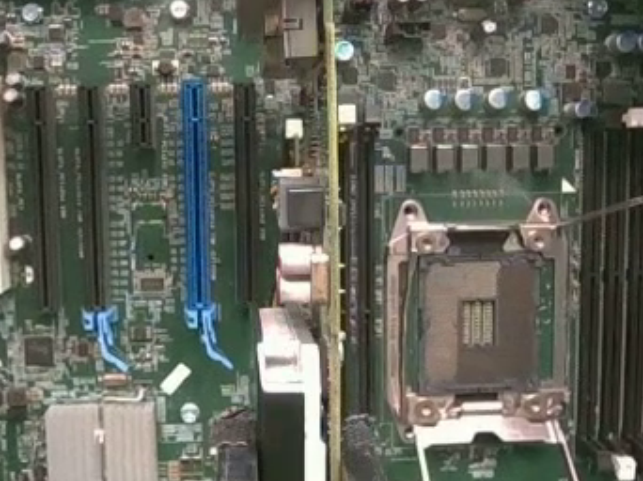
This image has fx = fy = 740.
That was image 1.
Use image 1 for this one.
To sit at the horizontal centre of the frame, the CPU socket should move left.
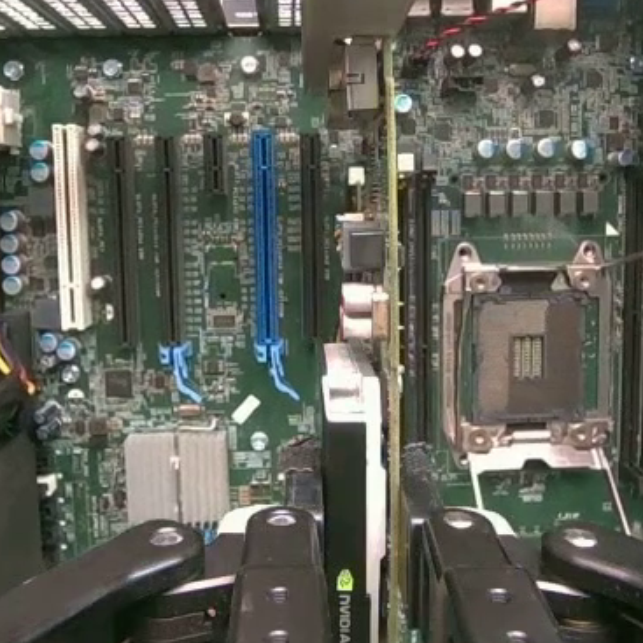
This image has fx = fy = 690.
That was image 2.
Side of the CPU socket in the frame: right.
